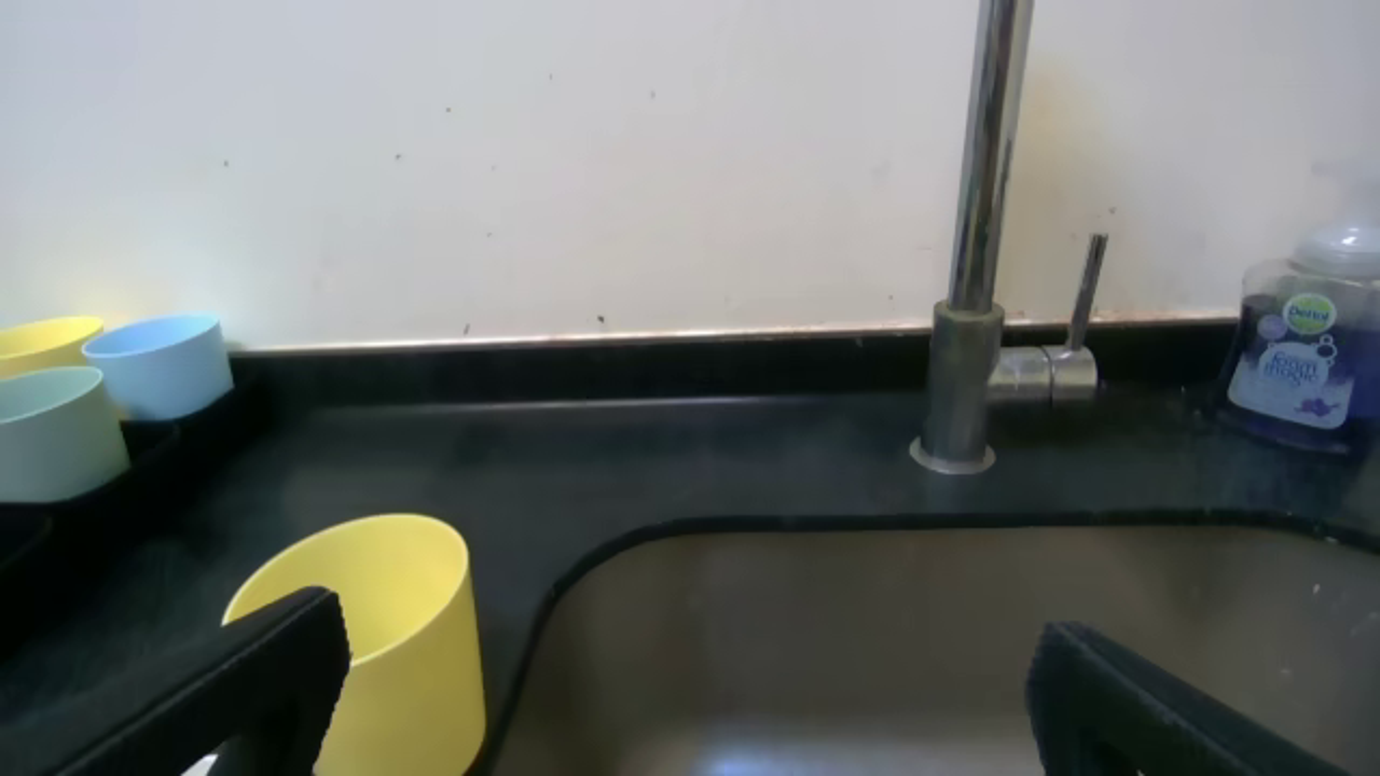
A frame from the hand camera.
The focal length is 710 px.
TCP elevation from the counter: 7 in.
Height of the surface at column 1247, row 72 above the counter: 8 in.
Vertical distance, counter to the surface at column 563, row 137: 7 in.
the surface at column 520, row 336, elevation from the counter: 2 in.
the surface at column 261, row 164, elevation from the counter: 7 in.
